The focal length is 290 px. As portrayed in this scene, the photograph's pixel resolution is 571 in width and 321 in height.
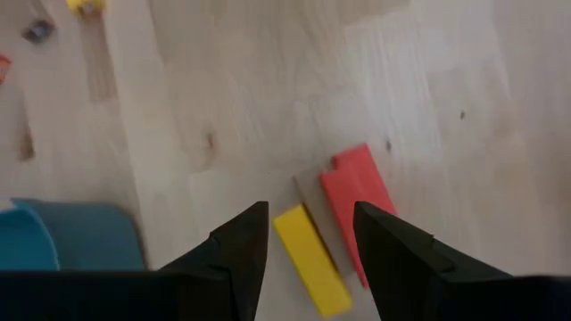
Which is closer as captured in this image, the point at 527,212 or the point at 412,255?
the point at 412,255

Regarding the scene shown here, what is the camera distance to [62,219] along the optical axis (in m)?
0.181

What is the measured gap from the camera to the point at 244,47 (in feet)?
0.706

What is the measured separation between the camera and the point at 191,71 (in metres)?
0.223

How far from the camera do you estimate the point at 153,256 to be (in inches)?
8.93

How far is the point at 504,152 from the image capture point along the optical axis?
0.595ft

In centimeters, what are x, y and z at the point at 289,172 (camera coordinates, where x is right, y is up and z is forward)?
(0.2, -0.7, 20.8)

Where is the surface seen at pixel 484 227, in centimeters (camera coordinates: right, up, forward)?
(12.6, -4.2, 18.3)

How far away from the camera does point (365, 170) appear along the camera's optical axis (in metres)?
0.180

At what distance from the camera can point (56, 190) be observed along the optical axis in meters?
0.246

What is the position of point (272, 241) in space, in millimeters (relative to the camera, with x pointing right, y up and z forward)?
(-11, -57, 210)

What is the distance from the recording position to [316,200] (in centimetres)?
20.3

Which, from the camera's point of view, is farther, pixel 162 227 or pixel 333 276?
pixel 162 227

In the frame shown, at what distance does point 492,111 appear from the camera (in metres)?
0.183

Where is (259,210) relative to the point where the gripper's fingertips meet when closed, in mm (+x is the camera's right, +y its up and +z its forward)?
(-20, 3, -15)

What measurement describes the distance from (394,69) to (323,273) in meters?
0.144

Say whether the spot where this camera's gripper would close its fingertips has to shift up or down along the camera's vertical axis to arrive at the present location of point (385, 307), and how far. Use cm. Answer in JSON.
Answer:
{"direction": "down", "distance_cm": 2.2}

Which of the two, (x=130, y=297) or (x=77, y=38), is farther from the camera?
(x=77, y=38)

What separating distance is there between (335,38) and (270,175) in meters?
0.107

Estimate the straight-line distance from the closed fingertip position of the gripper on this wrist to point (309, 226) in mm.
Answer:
82

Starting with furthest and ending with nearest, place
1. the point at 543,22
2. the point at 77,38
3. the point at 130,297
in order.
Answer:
the point at 77,38
the point at 543,22
the point at 130,297

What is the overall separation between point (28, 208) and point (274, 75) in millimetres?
173

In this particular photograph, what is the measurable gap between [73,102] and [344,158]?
0.232 m

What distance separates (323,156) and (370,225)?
0.116m

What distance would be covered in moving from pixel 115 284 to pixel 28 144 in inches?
11.90

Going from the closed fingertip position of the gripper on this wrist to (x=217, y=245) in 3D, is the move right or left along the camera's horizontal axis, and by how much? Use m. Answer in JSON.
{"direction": "left", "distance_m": 0.027}

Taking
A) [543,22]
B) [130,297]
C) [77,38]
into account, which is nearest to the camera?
[130,297]
